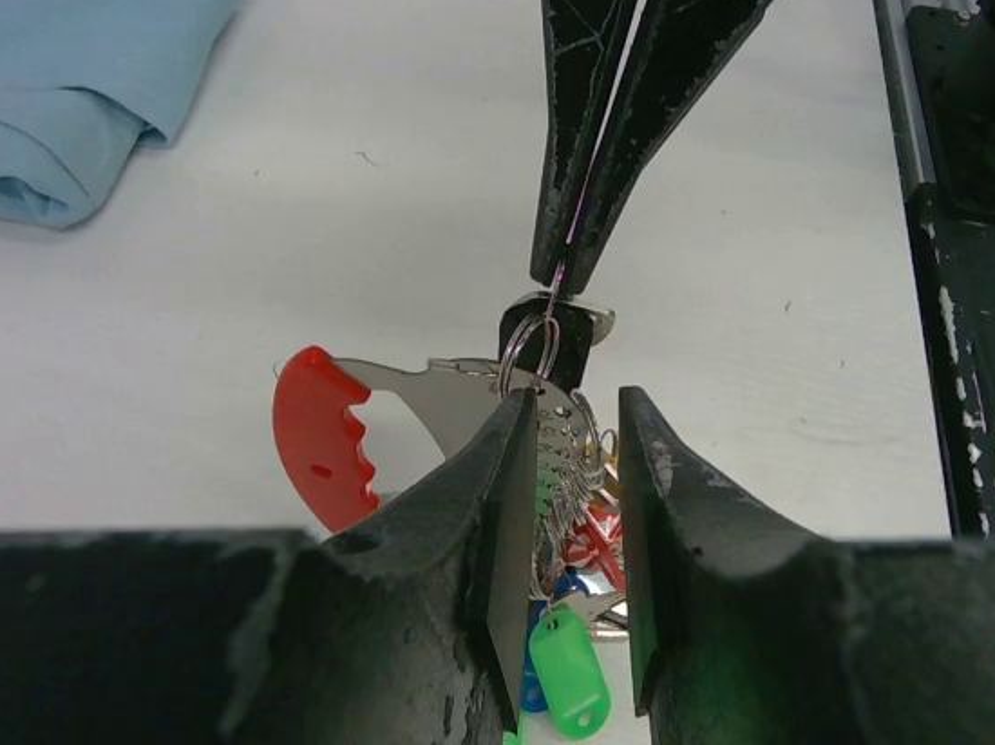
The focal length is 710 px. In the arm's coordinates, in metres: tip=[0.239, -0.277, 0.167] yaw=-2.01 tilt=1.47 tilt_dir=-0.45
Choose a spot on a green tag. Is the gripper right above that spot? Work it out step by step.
Green tag: at (570, 684)
Spot straight below the gripper: (572, 442)
Error right in the picture ≈ 0.002 m
Error up in the picture ≈ -0.040 m
Picture right, in the arm's axes = (cos(yaw), sin(yaw)) = (cos(-2.01), sin(-2.01)) = (-0.425, -0.905)
Picture up, in the arm's axes = (-sin(yaw), cos(yaw)) = (0.905, -0.425)
Move = error right × picture right + error up × picture up = 0.002 × (-0.425, -0.905) + (-0.040) × (0.905, -0.425) = (-0.037, 0.015) m
Goal = tip + move = (0.239, -0.277) + (-0.037, 0.015) = (0.202, -0.262) m
Length of the move = √((-0.037)² + 0.015²) = 0.040 m
Lined up (within 0.02 m)? 0.040 ≥ 0.02, so no
